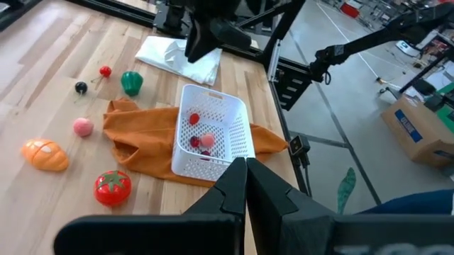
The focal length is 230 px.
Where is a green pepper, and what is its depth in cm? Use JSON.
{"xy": [131, 78], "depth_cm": 52.4}
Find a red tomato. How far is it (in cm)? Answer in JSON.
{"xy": [112, 183], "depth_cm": 34.8}
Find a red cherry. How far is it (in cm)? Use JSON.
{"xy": [194, 117], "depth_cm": 54.1}
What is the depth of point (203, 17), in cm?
32.6
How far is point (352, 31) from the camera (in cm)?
503.7
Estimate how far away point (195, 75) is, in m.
0.67
